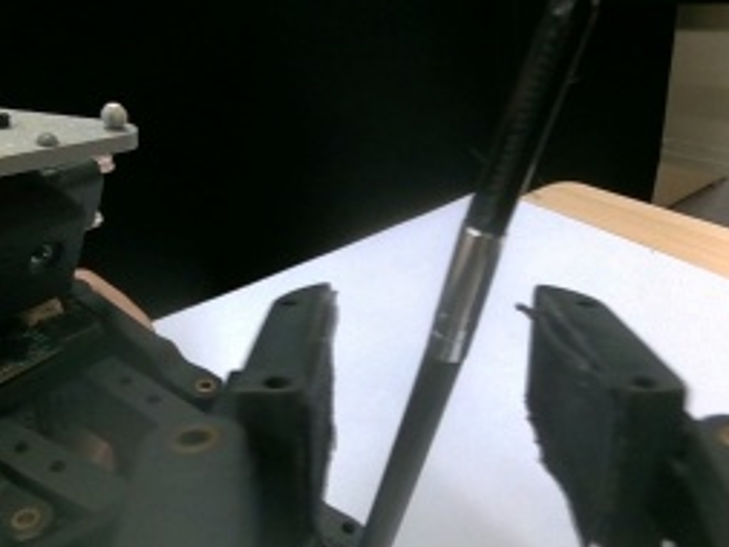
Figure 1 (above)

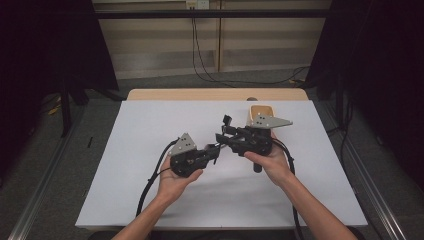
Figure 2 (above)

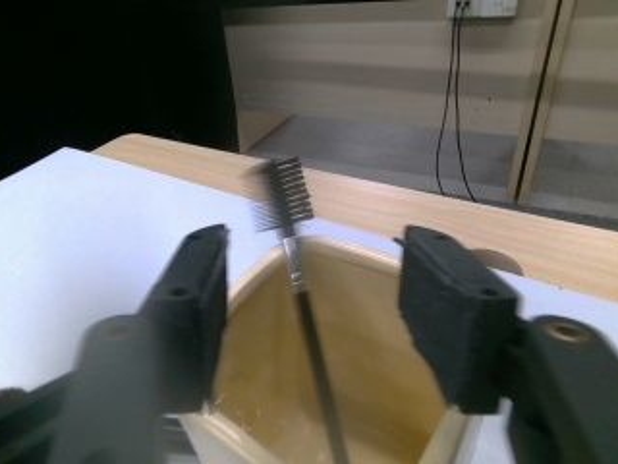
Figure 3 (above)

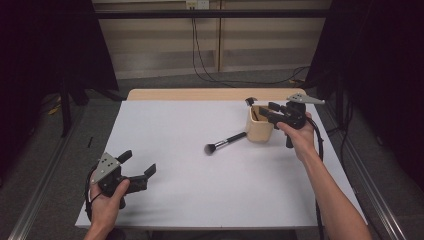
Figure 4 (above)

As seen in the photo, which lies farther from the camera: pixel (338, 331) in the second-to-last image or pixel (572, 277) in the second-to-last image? pixel (572, 277) in the second-to-last image
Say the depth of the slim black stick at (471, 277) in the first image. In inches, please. 3.2
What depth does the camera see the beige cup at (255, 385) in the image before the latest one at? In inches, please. 6.7
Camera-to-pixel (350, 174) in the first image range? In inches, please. 49.3
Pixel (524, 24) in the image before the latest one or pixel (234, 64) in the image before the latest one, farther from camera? pixel (234, 64) in the image before the latest one
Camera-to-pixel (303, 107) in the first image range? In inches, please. 45.0
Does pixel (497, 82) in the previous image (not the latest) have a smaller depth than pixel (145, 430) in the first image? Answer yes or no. no
